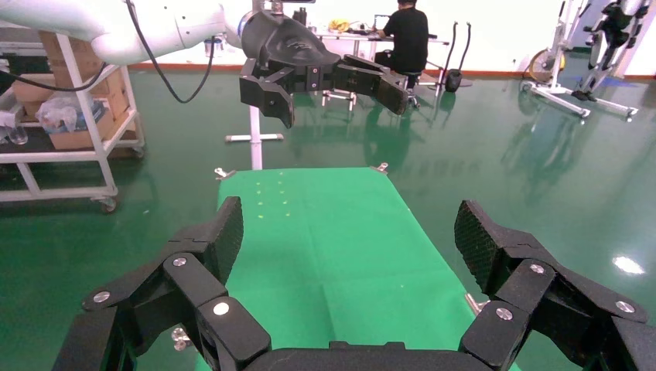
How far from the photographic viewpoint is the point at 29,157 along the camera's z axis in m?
1.959
